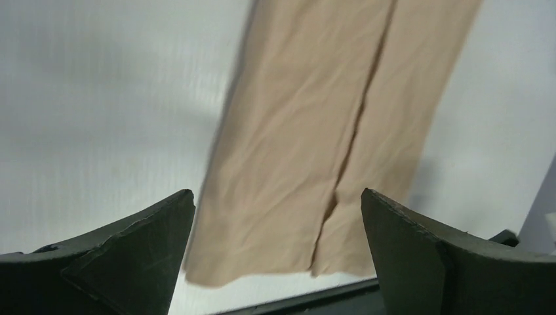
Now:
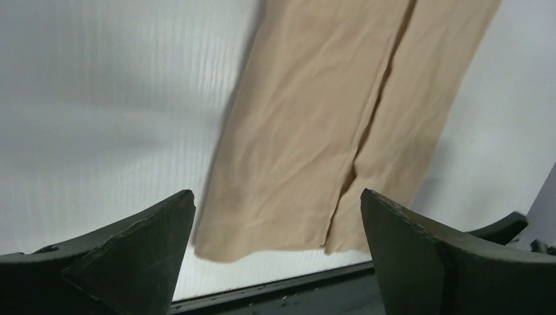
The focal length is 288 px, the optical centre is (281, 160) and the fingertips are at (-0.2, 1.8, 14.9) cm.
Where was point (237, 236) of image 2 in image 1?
[225, 263]
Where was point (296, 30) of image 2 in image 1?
[272, 79]
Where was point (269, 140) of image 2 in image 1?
[252, 174]
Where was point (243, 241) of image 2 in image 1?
[231, 266]
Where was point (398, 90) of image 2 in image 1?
[373, 124]
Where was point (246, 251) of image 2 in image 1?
[234, 275]
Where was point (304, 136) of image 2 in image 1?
[285, 170]
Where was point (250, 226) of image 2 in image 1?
[237, 252]
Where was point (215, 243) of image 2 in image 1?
[204, 269]
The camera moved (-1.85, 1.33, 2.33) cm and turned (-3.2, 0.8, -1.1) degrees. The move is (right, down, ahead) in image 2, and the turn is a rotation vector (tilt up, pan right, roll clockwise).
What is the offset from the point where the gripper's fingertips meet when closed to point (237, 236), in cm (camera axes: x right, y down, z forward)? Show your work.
Match in image 1: (225, 263)
Lens distortion: small
Corrected for the turn = (225, 263) rotated by (3.2, -0.8, 1.1) degrees = (220, 244)
Parallax in x = 220 - 237 = -17 px
Pixels from centre = 220 - 281 = -61 px
Depth = (focal length * move right - pixels from centre * move ahead) / parallax = (288 * (-1.85) - (-61) * 2.33) / (-17) = (-532.8 - (-142.13)) / (-17) = -390.67 / (-17) = 23.0 cm
Right of the camera = (x - centre x) * depth / focal length = (237 - 281) * 23.0 / 288 = -3.5 cm
Down from the camera = (y - centre y) * depth / focal length = (236 - 160) * 23.0 / 288 = 6.1 cm
From the fingertips = (right, down, depth) - fingertips = (-3.5, 6.1, 23.0) - (-0.2, 1.8, 14.9) = (-3.3, 4.3, 8.1) cm
Between the fingers? no
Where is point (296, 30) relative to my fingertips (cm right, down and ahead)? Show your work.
Match in image 1: (272, 79)
Lens distortion: small
Corrected for the turn = (272, 79) rotated by (3.2, -0.8, 1.1) degrees = (270, 61)
Parallax in y = 61 - 30 = 31 px
Pixels from centre = 61 - 160 = -99 px
Depth = (focal length * move down - pixels from centre * move ahead) / parallax = (288 * 1.33 - (-99) * 2.33) / 31 = (383.04 - (-230.67)) / 31 = 613.71 / 31 = 19.8 cm
Right of the camera = (x - centre x) * depth / focal length = (296 - 281) * 19.8 / 288 = 1.0 cm
Down from the camera = (y - centre y) * depth / focal length = (30 - 160) * 19.8 / 288 = -8.9 cm
From the fingertips = (right, down, depth) - fingertips = (1.0, -8.9, 19.8) - (-0.2, 1.8, 14.9) = (1.2, -10.7, 4.9) cm
Between the fingers? no
